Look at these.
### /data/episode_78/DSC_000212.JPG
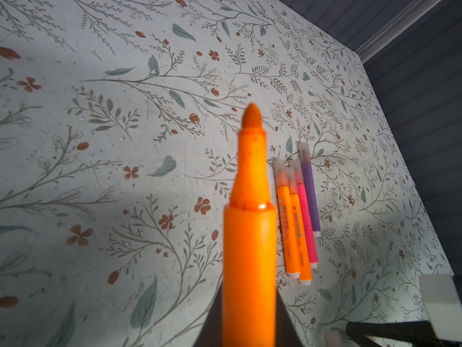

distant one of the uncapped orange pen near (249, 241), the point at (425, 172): the point at (425, 172)
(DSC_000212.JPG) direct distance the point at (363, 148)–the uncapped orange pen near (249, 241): 19.1 inches
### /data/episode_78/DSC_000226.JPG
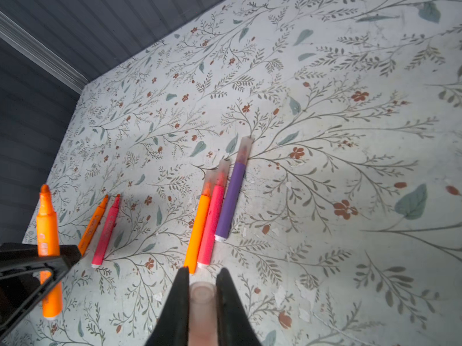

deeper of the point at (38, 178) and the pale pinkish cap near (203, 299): the point at (38, 178)
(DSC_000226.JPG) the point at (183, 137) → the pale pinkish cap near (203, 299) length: 11.7 inches
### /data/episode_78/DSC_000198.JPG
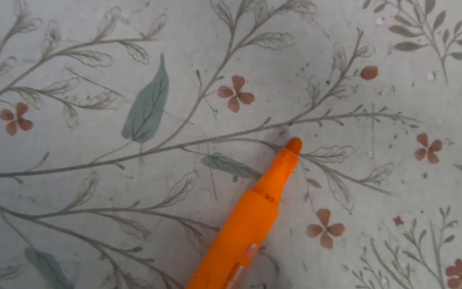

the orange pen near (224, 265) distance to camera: 3.5 inches
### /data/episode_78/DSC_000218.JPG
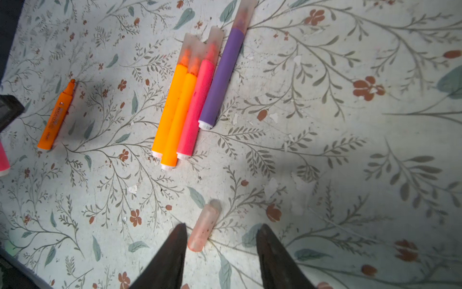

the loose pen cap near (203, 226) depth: 5.7 inches
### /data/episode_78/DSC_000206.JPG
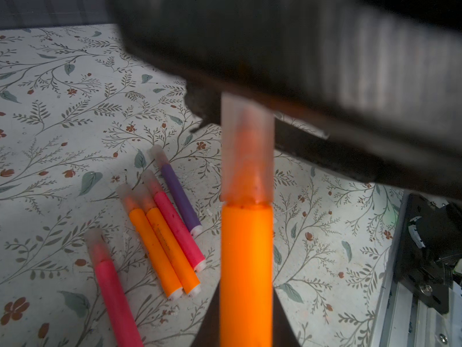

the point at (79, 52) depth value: 15.0 inches
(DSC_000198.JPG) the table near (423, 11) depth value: 5.2 inches
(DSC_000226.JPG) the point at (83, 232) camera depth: 14.3 inches
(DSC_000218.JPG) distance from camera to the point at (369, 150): 4.6 inches
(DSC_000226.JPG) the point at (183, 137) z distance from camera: 13.3 inches
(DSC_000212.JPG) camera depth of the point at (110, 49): 8.0 inches
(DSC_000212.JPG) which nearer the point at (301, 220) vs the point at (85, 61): the point at (85, 61)
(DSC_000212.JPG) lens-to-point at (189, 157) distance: 8.1 inches
